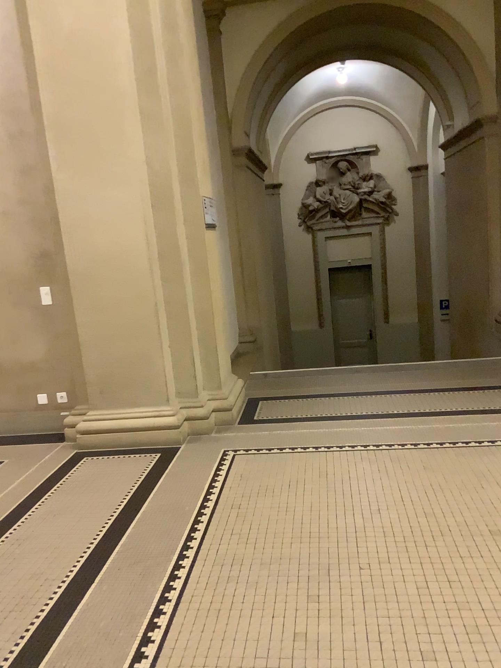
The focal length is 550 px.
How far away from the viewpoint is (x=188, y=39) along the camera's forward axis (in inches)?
163

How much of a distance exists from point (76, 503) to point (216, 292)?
6.93 feet

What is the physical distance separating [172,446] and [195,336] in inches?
34.7

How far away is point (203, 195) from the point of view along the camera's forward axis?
14.9ft

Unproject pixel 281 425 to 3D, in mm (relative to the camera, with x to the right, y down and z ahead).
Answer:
(252, 766, 4301)

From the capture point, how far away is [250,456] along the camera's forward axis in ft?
12.4

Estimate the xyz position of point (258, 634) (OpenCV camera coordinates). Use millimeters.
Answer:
(34, 1156, 2084)

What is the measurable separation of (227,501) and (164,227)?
2068 mm

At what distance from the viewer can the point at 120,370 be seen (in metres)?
4.18

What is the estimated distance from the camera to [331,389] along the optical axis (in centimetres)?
496

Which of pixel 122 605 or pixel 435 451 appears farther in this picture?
pixel 435 451

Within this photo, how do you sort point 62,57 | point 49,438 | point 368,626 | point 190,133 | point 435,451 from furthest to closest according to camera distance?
1. point 49,438
2. point 190,133
3. point 62,57
4. point 435,451
5. point 368,626

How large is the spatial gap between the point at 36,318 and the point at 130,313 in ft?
3.27

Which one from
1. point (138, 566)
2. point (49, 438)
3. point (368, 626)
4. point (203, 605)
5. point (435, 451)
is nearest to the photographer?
point (368, 626)

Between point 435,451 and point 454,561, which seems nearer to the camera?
point 454,561

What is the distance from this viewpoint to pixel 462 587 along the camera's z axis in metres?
2.22

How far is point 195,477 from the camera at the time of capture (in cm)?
350

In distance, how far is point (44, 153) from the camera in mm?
4184

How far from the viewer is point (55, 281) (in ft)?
14.6

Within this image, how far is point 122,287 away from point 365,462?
82.5 inches

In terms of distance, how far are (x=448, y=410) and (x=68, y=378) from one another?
308 cm

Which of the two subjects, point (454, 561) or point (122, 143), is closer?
point (454, 561)

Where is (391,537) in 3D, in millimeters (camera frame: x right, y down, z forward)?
(671, 996, 2617)
